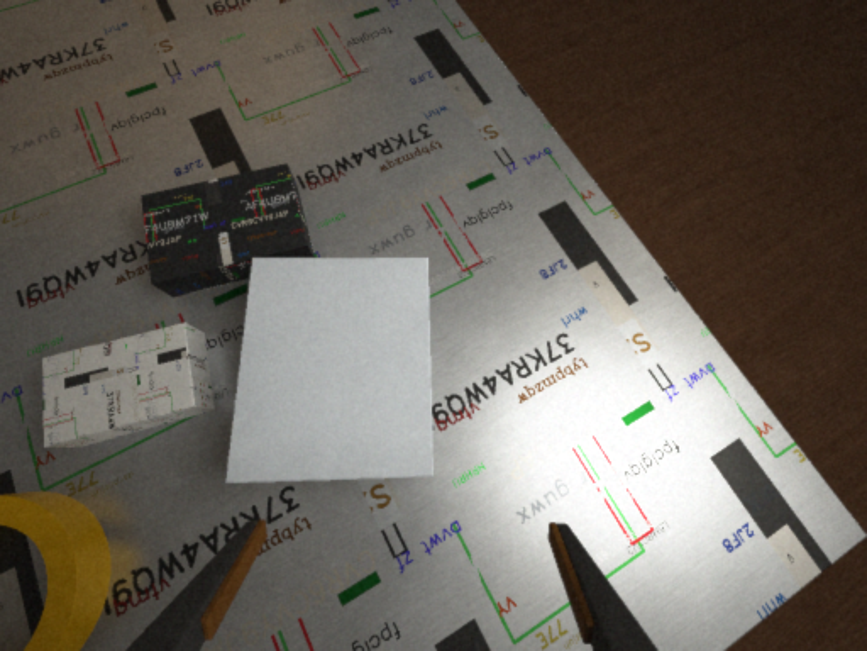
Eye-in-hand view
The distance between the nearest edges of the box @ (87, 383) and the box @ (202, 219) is 3.2 centimetres.
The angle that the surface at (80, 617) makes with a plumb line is 0°.
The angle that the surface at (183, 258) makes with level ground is 0°.
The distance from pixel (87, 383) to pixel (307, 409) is 13.9 centimetres.
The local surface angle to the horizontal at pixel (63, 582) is 0°.
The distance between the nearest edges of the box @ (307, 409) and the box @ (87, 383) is 3.3 centimetres.
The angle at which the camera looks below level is 73°.
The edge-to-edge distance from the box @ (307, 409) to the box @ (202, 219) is 1.5 centimetres.
